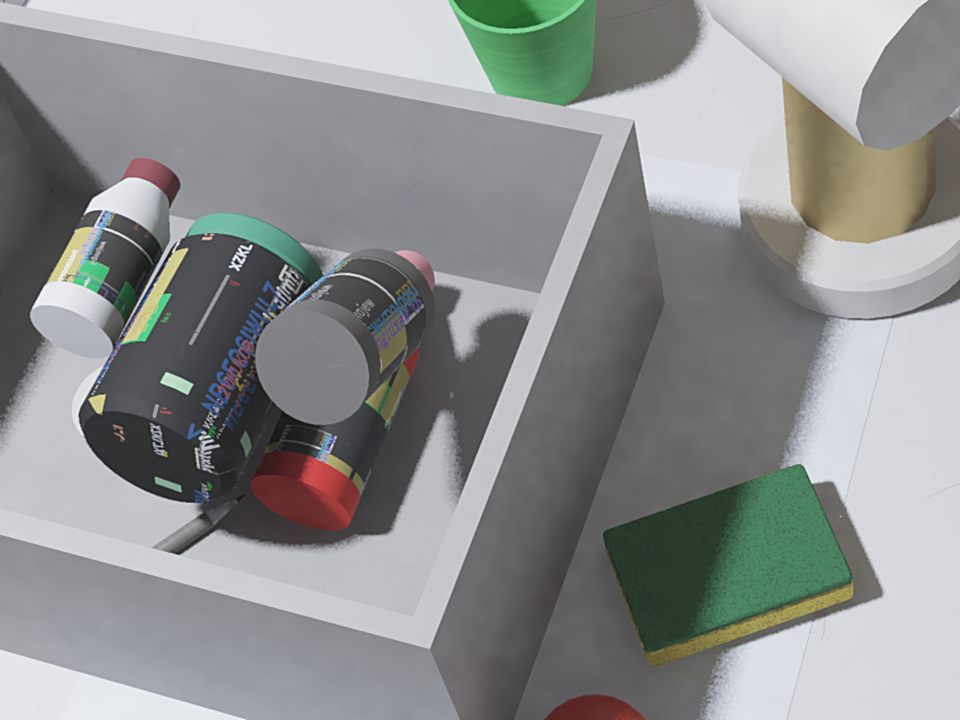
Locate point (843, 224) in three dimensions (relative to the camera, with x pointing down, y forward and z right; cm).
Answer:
(-7.3, 123.8, 19.7)

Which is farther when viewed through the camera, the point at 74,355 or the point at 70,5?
the point at 70,5

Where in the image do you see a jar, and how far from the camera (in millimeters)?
(196, 361), 1156 millimeters

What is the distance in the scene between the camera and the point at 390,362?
113.6 cm

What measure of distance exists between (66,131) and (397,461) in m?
0.281

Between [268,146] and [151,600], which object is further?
[268,146]

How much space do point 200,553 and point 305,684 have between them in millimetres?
161

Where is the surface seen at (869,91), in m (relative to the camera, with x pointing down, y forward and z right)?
(-0.127, 1.087, 0.185)

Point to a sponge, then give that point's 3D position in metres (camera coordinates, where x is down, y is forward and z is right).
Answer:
(728, 564), at (0.105, 1.173, 0.127)

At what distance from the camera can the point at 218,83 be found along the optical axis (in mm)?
1230

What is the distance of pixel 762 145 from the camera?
129.4cm

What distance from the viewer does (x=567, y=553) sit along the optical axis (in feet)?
3.951

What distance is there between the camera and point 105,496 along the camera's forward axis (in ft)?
4.197

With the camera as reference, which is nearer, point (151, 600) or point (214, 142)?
point (151, 600)

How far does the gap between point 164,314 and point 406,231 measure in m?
0.178

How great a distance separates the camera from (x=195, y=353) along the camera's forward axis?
3.799 feet

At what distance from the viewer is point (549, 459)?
3.716ft

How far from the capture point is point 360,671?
1070 mm

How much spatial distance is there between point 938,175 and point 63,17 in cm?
48.8
